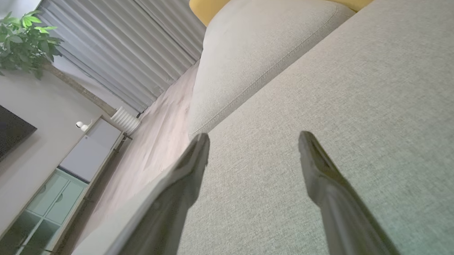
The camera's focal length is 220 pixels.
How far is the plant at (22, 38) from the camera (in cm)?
260.1
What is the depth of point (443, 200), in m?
0.125
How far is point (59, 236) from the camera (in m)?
1.679
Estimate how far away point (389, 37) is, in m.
0.251
